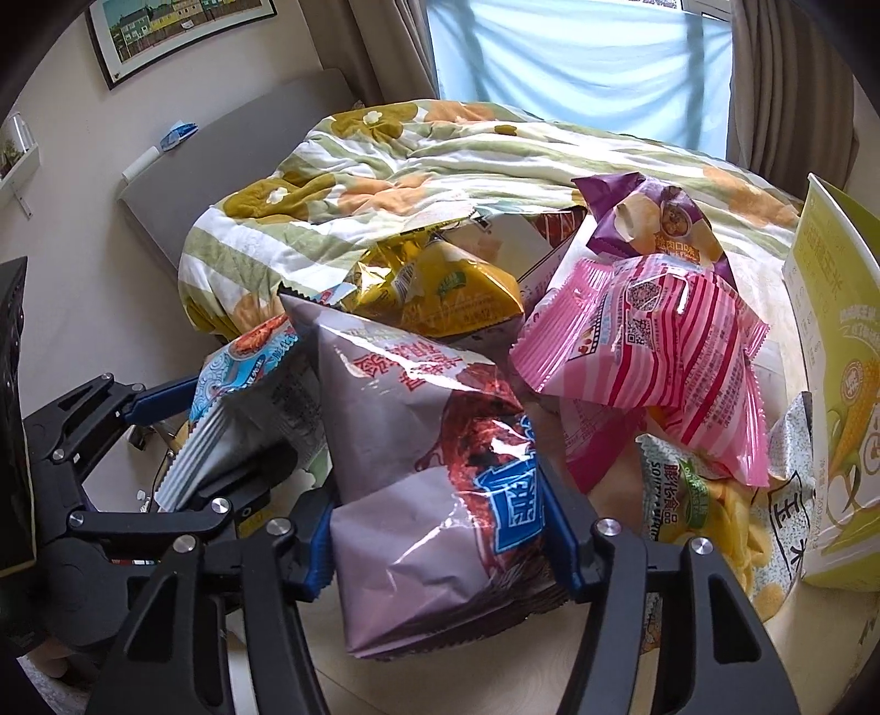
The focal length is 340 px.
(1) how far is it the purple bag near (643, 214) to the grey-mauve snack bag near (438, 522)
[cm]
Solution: 20.4 cm.
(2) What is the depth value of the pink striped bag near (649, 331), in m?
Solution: 0.098 m.
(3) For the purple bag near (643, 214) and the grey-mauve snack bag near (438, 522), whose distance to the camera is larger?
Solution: The purple bag.
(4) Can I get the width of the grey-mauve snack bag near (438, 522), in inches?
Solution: 2.2 in.
